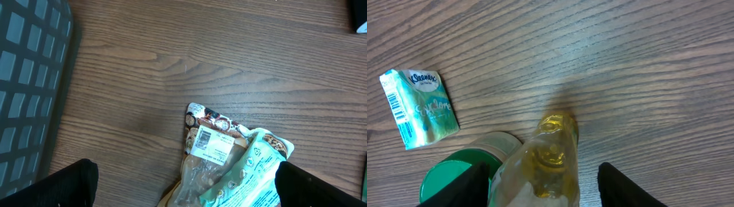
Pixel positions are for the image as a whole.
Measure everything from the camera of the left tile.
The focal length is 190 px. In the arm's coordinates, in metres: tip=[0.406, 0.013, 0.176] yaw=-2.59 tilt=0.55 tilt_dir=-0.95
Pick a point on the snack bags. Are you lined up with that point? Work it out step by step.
Snack bags: at (230, 166)
Where the gripper would land: (188, 140)
Offset right in the image ~ 0.055 m
Offset up in the image ~ -0.033 m
Image right, in the arm's axes = (cos(yaw), sin(yaw)) = (cos(-2.59), sin(-2.59)) = (-0.852, -0.524)
Image up, in the arm's axes = (-sin(yaw), cos(yaw)) = (0.524, -0.852)
Move = offset right * image right + offset up * image up = 0.055 * (-0.852, -0.524) + (-0.033) * (0.524, -0.852) = (-0.064, -0.001) m
Target = tip + move = (0.406, 0.013) + (-0.064, -0.001) = (0.342, 0.012) m
Distance to move = sqrt((-0.064)**2 + (-0.001)**2) = 0.064 m
Lined up (within 0.02 m)? 0.064 >= 0.02, so no
